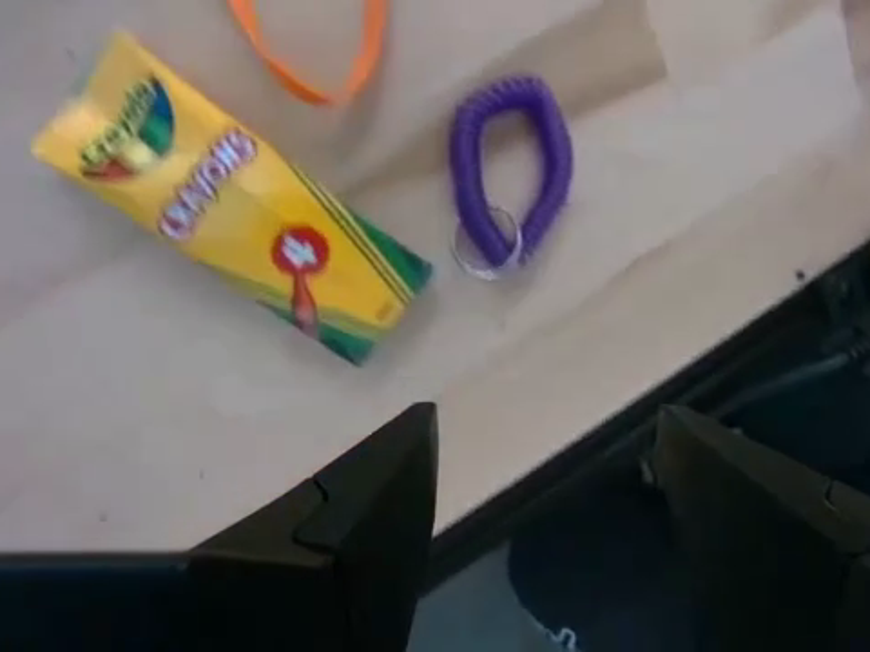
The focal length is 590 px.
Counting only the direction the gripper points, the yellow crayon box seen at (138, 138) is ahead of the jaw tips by 4.8 cm.
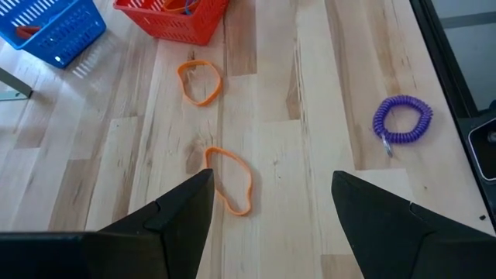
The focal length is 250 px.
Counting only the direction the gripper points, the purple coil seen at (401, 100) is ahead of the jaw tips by 14.2 cm.
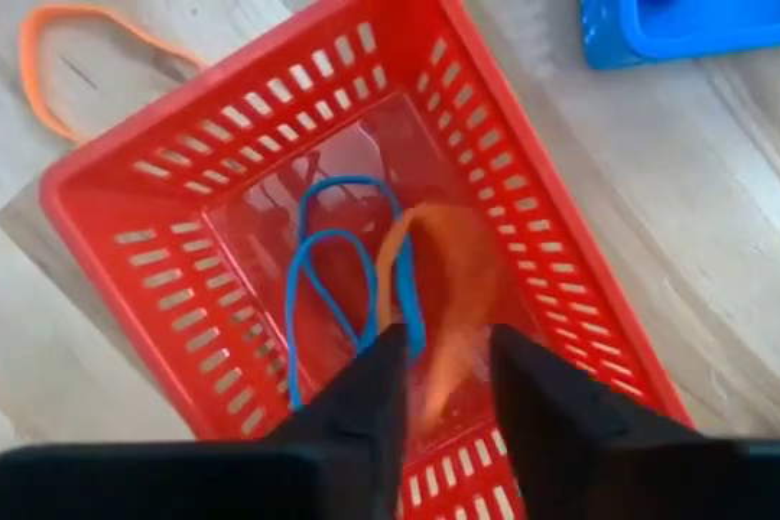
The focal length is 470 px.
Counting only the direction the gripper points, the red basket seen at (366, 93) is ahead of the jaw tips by 6.8 cm.
